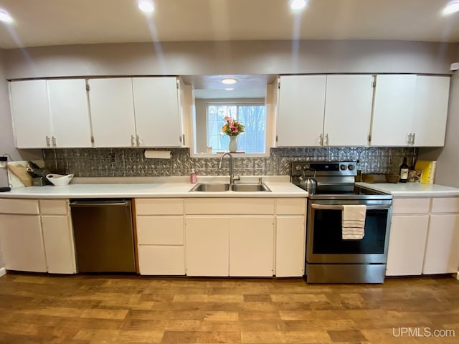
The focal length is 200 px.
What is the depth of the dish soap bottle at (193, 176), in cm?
252.3
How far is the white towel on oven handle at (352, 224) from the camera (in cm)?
188.8
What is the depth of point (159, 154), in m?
2.469
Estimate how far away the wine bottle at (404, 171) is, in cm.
239.3
